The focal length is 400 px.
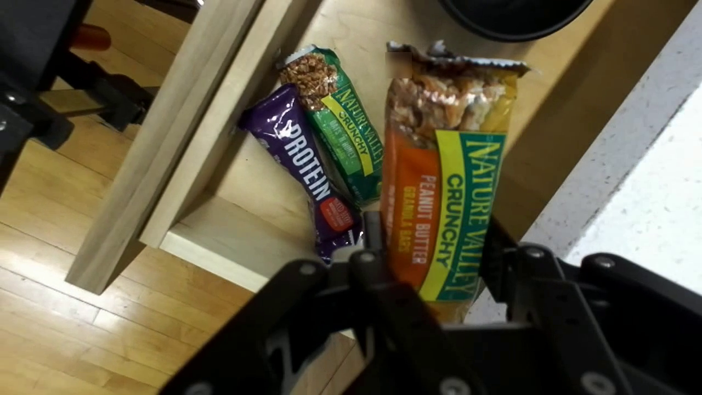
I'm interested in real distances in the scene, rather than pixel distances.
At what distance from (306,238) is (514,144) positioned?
19.3cm

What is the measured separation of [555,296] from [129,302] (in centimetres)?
122.2

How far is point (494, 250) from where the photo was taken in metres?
0.140

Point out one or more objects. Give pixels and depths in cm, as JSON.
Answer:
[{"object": "peanut butter granola bar", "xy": [447, 181], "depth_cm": 13.4}]

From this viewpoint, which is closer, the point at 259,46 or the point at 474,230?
the point at 474,230

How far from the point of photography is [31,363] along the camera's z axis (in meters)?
1.106

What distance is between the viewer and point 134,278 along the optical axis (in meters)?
1.071

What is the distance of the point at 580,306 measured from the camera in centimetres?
9.0

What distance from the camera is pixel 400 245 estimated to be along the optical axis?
0.145 m

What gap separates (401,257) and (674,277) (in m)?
0.161

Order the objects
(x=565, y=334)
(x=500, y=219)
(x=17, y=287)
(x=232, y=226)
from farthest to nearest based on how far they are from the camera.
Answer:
(x=17, y=287) → (x=500, y=219) → (x=232, y=226) → (x=565, y=334)

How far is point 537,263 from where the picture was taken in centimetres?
11.9

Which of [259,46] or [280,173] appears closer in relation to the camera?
[259,46]

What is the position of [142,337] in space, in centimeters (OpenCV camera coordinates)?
(-59.2, 40.3, 112.0)

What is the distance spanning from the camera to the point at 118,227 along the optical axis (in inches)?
8.41

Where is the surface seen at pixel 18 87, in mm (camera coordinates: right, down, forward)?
(-160, -50, 191)

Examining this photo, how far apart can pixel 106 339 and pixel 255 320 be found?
126.9cm

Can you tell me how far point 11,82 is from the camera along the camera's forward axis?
0.191 meters
